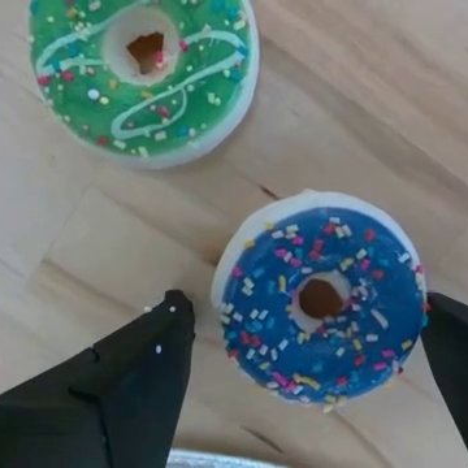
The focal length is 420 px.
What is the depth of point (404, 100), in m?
0.103
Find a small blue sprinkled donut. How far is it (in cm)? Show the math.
Location: (320, 303)
Opposite edges: (270, 389), (369, 205)
Size in pixels = √((369 − 270)² + (389 − 205)²) = 209 px
Real size ≈ 4.6 cm
Distance from the camera = focal length × real size ÷ size in pixels = 420 × 4.6 ÷ 209 = 9.2 cm
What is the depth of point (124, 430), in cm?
6.7
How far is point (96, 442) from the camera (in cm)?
5.8
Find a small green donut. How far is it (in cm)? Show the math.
Location: (146, 63)
Opposite edges: (38, 84), (255, 84)
Size in pixels = 255 − 38 = 217 px
Real size ≈ 4.4 cm
Distance from the camera = focal length × real size ÷ size in pixels = 420 × 4.4 ÷ 217 = 8.5 cm
